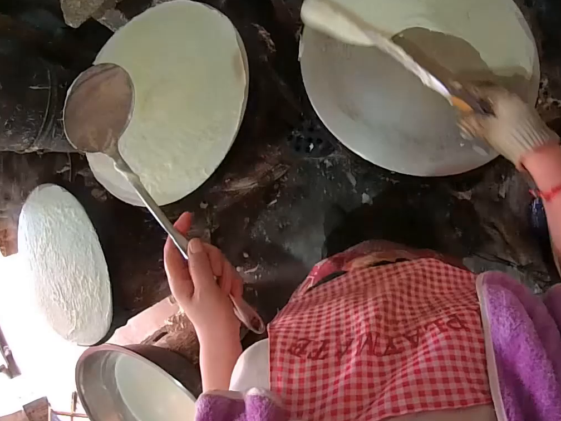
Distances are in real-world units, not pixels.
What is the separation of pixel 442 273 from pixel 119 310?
2.196 ft

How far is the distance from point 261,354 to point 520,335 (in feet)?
0.67

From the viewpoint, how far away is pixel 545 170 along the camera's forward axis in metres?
0.28

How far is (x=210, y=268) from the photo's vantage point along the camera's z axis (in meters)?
0.36

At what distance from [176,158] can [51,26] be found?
4.829ft

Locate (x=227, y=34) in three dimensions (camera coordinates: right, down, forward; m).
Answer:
(-0.097, -0.289, 0.513)

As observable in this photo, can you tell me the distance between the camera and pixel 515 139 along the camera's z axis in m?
0.29

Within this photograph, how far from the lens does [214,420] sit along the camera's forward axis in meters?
0.22

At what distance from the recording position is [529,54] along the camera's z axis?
0.39 meters

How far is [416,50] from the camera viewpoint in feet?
1.37

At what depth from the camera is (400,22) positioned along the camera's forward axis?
0.43 metres

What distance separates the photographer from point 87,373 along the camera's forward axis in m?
0.90

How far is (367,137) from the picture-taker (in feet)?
1.55

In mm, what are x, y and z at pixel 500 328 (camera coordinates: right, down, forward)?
(157, 90, 202)

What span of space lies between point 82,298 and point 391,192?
1.11 meters

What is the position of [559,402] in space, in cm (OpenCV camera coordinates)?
(15.6, 11.9, 12.7)

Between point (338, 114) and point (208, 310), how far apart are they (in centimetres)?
32.5
